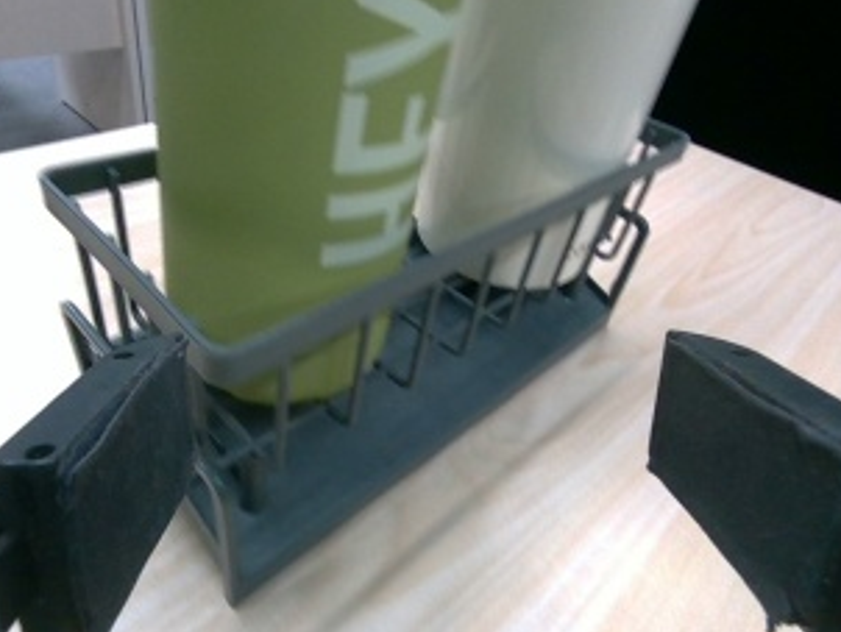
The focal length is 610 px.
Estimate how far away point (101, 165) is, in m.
0.173
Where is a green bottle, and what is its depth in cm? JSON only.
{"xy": [299, 68], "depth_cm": 11.7}
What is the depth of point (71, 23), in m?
1.482
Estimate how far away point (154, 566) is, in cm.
18.8
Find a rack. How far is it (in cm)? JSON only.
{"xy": [299, 460], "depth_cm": 20.1}
